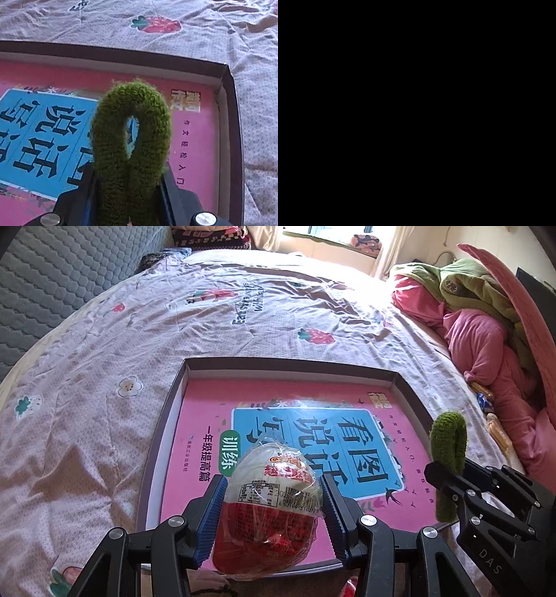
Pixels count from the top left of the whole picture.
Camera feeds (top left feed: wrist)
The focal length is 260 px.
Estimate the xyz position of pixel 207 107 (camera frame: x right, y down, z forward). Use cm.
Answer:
(6.7, -0.5, 25.3)

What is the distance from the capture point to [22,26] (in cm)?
37.5

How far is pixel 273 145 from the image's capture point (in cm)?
22.2

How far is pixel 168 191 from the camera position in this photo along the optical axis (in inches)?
3.60

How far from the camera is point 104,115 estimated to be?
3.87 inches

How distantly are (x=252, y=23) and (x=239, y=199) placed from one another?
13.59 inches

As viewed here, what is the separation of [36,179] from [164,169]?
0.126 metres

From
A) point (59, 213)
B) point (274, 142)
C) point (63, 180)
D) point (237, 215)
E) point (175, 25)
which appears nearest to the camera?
point (59, 213)

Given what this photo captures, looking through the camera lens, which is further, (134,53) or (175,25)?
(175,25)

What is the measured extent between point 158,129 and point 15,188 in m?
0.144

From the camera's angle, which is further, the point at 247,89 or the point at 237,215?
the point at 247,89

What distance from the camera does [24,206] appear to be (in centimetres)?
17.2

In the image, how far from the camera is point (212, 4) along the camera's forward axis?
1.475ft

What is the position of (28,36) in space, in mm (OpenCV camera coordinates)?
(-169, -117, 362)

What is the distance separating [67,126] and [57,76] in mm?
83

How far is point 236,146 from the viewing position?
7.44 inches

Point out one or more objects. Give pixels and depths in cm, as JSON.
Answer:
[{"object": "tray", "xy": [232, 128], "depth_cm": 20.7}]

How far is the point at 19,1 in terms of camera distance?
0.432 metres
